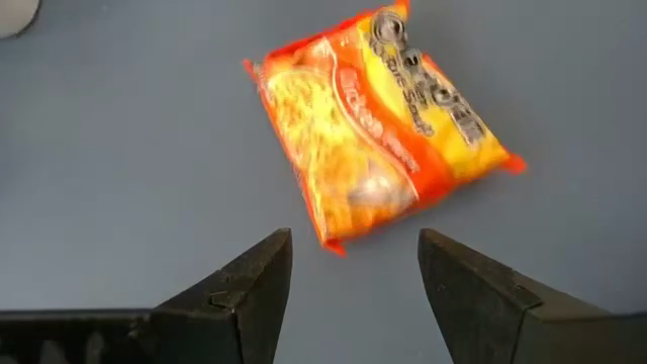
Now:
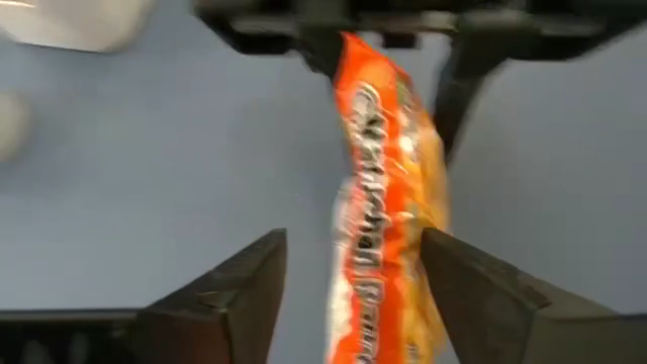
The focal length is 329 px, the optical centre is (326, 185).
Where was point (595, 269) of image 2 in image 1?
[548, 143]
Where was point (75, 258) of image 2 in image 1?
[31, 249]
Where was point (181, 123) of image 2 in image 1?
[105, 90]
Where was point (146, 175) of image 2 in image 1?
[81, 151]
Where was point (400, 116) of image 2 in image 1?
moved
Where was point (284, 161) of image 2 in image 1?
[219, 104]
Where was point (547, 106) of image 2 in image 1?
out of view
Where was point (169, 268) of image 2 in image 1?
[127, 237]
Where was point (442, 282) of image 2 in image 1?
on the gripper
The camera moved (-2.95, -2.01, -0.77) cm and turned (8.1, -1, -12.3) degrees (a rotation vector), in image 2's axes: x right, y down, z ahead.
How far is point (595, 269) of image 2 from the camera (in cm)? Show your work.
Match in image 1: (548, 143)
Lens distortion: small
With the camera's turn undone = (548, 143) rotated by (-8.1, 1, 12.3) degrees = (556, 239)
Parallax in x = 556 - 595 = -39 px
Pixels from centre = 556 - 326 = 230 px
Depth = (focal length × move right - pixels from centre × move ahead) / parallax = (329 × (-2.95) - 230 × (-0.77)) / (-39) = (-970.55 - (-177.1)) / (-39) = -793.45 / (-39) = 20.3 cm
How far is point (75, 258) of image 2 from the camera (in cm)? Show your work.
Match in image 1: (31, 249)
Lens distortion: small
With the camera's turn undone = (31, 249) rotated by (-8.1, 1, 12.3) degrees = (22, 232)
Parallax in x = 22 - 75 = -53 px
Pixels from centre = 22 - 326 = -304 px
Depth = (focal length × move right - pixels from centre × move ahead) / parallax = (329 × (-2.95) - (-304) × (-0.77)) / (-53) = (-970.55 - 234.08) / (-53) = -1204.63 / (-53) = 22.7 cm
